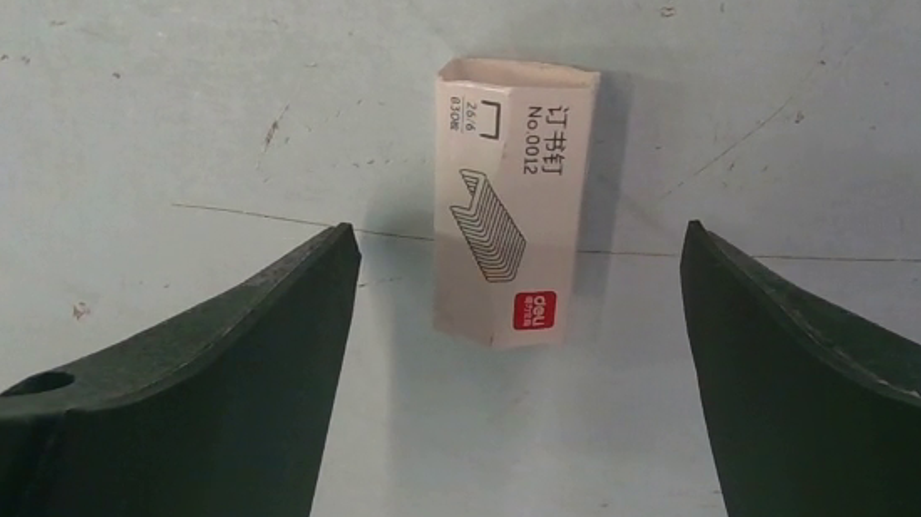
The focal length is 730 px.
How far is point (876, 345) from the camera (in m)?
0.086
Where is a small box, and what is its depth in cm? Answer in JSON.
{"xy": [514, 106], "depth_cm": 12.9}
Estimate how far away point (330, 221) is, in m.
0.159
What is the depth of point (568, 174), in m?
0.135
